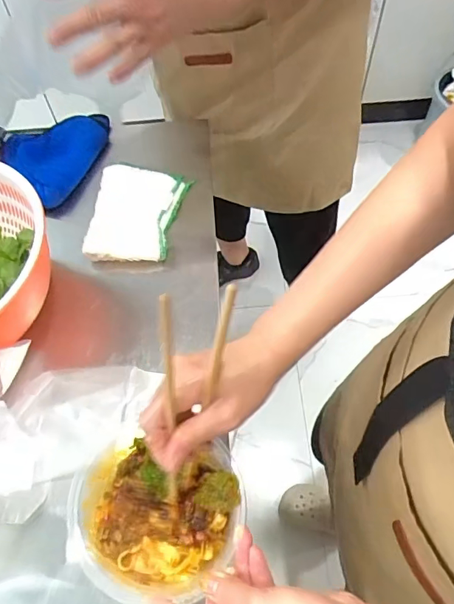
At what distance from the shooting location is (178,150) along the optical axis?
32.72 inches

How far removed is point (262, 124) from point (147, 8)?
313 mm

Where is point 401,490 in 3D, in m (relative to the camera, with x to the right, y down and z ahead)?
(0.135, 0.146, 0.360)

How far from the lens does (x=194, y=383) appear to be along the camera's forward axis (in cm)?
33.9

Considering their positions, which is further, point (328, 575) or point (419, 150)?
point (328, 575)

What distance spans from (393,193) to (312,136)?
1.432 feet

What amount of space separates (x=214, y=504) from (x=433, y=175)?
313 millimetres

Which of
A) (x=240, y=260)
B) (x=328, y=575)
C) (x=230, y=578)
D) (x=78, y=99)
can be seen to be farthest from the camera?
(x=240, y=260)

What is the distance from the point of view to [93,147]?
2.292ft

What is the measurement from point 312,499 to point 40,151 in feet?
3.205

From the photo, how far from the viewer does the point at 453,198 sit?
13.76 inches

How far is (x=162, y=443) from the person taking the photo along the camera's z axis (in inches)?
13.36

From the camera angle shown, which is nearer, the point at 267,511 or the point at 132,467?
the point at 132,467

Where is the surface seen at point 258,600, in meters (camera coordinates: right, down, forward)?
(0.021, 0.197, 0.306)

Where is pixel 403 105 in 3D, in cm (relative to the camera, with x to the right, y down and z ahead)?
(70.3, -78.3, 185.4)

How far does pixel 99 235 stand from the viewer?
1.969 feet

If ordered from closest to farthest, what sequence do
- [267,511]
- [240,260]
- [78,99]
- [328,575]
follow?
[78,99], [328,575], [267,511], [240,260]

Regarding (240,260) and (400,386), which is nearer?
(400,386)

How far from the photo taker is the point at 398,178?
368 mm

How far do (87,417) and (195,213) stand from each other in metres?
0.503

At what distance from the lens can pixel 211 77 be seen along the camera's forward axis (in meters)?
0.702

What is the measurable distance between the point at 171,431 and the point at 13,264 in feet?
1.111

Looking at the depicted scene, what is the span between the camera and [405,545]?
0.363m
